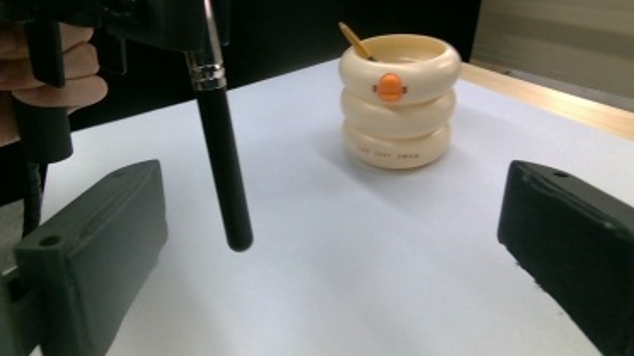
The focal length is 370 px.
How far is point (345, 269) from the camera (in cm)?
24.8
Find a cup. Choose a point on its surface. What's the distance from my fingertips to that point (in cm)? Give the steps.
Where the fingertips would meet: at (328, 179), depth ≈ 11.2 cm
Cup: at (399, 96), depth ≈ 28.5 cm
Forward = object depth - fingertip depth = 28.5 - 11.2 = 17.3 cm
Right of the fingertips ≈ 6.9 cm
Down from the fingertips ≈ -5.1 cm
Straight-line distance = √(forward² + right² + down²) = √(17.3² + 6.9² + (-5.1)²) = 19.3 cm
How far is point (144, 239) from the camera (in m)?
0.080
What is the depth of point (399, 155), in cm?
31.7
